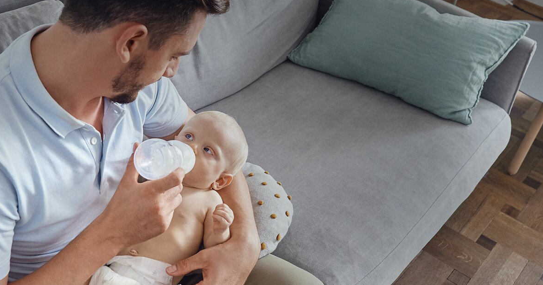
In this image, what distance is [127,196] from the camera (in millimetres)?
970

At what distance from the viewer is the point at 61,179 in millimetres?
997

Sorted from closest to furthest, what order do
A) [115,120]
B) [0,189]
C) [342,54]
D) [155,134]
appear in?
1. [0,189]
2. [115,120]
3. [155,134]
4. [342,54]

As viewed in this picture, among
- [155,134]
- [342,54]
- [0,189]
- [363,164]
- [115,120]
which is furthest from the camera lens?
[342,54]

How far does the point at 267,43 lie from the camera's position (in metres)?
2.05

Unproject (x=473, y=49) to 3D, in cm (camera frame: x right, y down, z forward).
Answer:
(77, -35, 187)

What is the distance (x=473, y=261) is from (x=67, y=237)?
155cm

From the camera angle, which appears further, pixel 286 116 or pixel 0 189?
pixel 286 116

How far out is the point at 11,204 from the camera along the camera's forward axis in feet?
2.96

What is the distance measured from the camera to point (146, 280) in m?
1.10

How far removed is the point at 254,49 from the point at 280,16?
0.20m

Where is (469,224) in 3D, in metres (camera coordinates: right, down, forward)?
(0.85, 0.35, 2.12)

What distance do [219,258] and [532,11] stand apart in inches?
146

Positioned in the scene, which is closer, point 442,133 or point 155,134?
point 155,134

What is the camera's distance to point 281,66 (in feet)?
7.18

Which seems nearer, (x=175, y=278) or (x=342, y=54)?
(x=175, y=278)

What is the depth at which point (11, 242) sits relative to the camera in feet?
3.01

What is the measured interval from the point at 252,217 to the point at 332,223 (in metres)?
0.32

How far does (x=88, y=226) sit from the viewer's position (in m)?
0.98

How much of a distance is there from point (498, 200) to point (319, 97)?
3.17 feet

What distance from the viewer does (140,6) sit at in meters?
0.88

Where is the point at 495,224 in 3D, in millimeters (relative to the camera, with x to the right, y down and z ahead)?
(963, 354, 2123)

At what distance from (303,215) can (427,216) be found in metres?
0.42
